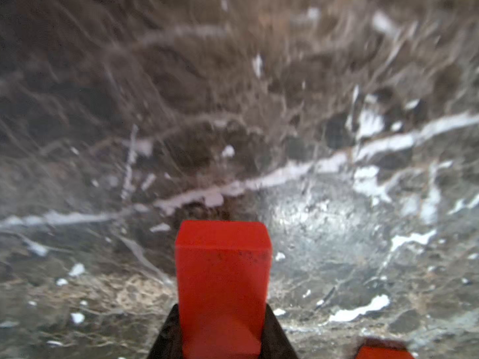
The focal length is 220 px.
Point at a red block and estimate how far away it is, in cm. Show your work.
Pixel: (217, 311)
Edges: (178, 299), (265, 301)
Span in pixels = sqrt((265 - 178)**2 + (301 - 299)**2) = 87 px
Actual span ~ 2.8 cm
Depth = focal length * actual span / span in pixels = 220 * 2.8 / 87 = 7.1 cm
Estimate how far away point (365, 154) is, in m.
0.09
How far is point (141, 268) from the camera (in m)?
0.11
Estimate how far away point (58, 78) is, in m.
0.08
